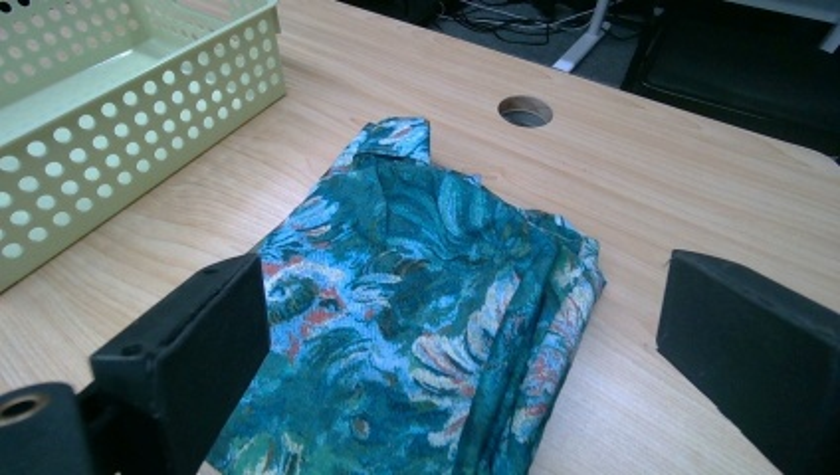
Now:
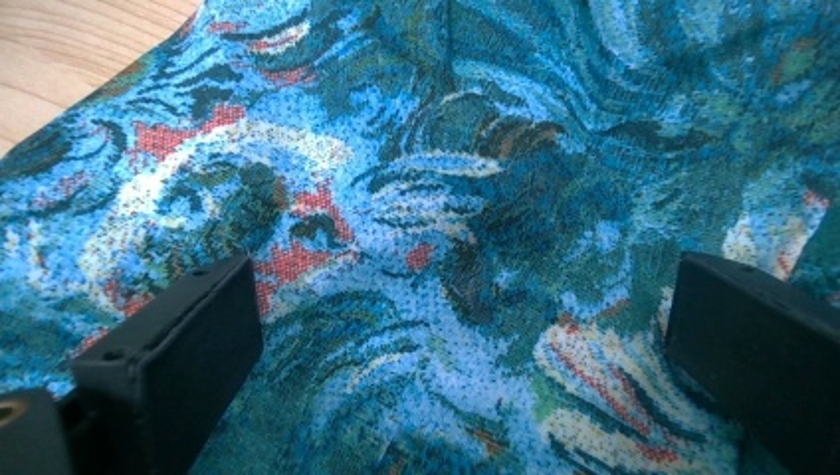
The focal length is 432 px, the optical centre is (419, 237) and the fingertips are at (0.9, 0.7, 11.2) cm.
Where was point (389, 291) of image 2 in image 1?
[357, 327]
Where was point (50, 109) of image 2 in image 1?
[209, 256]
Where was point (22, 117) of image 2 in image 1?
[199, 261]
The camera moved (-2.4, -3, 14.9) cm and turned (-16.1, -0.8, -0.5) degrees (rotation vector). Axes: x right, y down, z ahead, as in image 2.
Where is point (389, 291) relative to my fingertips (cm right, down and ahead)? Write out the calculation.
In image 1: (357, 327)
Lens distortion: small
Without the rotation = (357, 327) rotated by (16.1, 0.8, 0.5) degrees = (364, 204)
Parallax in y = 204 - 291 = -87 px
Pixels from centre = 204 - 237 = -33 px
Depth = (focal length * move down - pixels from centre * move ahead) / parallax = (432 * (-3) - (-33) * 14.9) / (-87) = (-1296 - (-491.7)) / (-87) = -804.3 / (-87) = 9.2 cm
Right of the camera = (x - centre x) * depth / focal length = (389 - 419) * 9.2 / 432 = -0.6 cm
Down from the camera = (y - centre y) * depth / focal length = (291 - 237) * 9.2 / 432 = 1.1 cm
From the fingertips = (right, down, depth) - fingertips = (-0.6, 1.1, 9.2) - (0.9, 0.7, 11.2) = (-1.5, 0.4, -2.0) cm
Would the fingertips close on that exact spot? yes
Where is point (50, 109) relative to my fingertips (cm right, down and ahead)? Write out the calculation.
In image 1: (209, 256)
Lens distortion: small
Without the rotation = (209, 256) rotated by (16.1, 0.8, 0.5) degrees = (211, 131)
Parallax in x = 211 - 50 = 161 px
Pixels from centre = 211 - 419 = -208 px
Depth = (focal length * move right - pixels from centre * move ahead) / parallax = (432 * (-2.4) - (-208) * 14.9) / 161 = (-1036.8 - (-3099.2)) / 161 = 2062.4 / 161 = 12.8 cm
Right of the camera = (x - centre x) * depth / focal length = (50 - 419) * 12.8 / 432 = -10.9 cm
Down from the camera = (y - centre y) * depth / focal length = (109 - 237) * 12.8 / 432 = -3.8 cm
From the fingertips = (right, down, depth) - fingertips = (-10.9, -3.8, 12.8) - (0.9, 0.7, 11.2) = (-11.8, -4.5, 1.6) cm
Would the fingertips close on that exact spot? no
